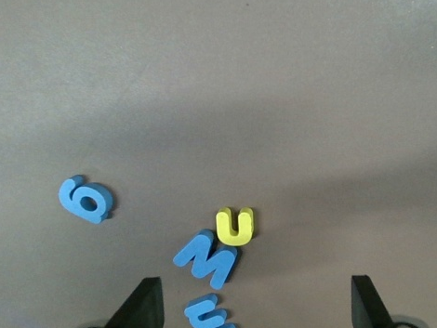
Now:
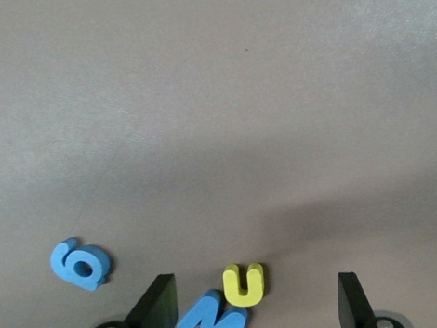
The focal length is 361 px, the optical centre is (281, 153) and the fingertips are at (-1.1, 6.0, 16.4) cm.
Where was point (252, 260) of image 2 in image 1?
[244, 204]
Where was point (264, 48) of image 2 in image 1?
[264, 4]
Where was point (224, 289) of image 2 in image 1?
[217, 229]
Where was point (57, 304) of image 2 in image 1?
[64, 234]
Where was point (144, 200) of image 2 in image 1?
[146, 143]
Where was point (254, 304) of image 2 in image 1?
[243, 244]
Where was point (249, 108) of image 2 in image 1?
[248, 61]
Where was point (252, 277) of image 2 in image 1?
[243, 219]
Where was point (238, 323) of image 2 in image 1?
[228, 260]
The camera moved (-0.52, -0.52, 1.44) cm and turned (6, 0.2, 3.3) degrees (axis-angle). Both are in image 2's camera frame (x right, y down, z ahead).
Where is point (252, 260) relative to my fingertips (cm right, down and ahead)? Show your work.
In image 1: (244, 204)
Lens distortion: small
With the camera's turn undone = (244, 204) rotated by (-6, -0.2, -3.3) degrees = (246, 245)
Disparity in y = 245 − 260 = -15 px
Pixels from centre = 245 − 153 = 92 px
Depth = (focal length × move down − pixels from centre × move ahead) ÷ disparity = (361 × (-0.52) − 92 × 1.44) ÷ (-15) = (-187.72 − 132.48) ÷ (-15) = -320.2 ÷ (-15) = 21.3 cm
Right of the camera = (x − centre x) × depth ÷ focal length = (252 − 281) × 21.3 ÷ 361 = -1.7 cm
Down from the camera = (y − centre y) × depth ÷ focal length = (260 − 153) × 21.3 ÷ 361 = 6.3 cm
Offset = (right, down, depth) − fingertips = (-1.7, 6.3, 21.3) − (-1.1, 6.0, 16.4) = (-0.6, 0.3, 4.9) cm
Between the fingers? no
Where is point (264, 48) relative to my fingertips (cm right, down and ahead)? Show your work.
In image 1: (264, 4)
Lens distortion: small
With the camera's turn undone = (264, 4) rotated by (-6, -0.2, -3.3) degrees = (256, 48)
Disparity in x = 256 − 264 = -8 px, too small to triangulate
Estimated depth ≈ 19.7 cm
Right of the camera = (x − centre x) × depth ÷ focal length = (264 − 281) × 19.7 ÷ 361 = -0.9 cm
Down from the camera = (y − centre y) × depth ÷ focal length = (48 − 153) × 19.7 ÷ 361 = -5.7 cm
Offset = (right, down, depth) − fingertips = (-0.9, -5.7, 19.7) − (-1.1, 6.0, 16.4) = (0.2, -11.7, 3.3) cm
Between the fingers? no
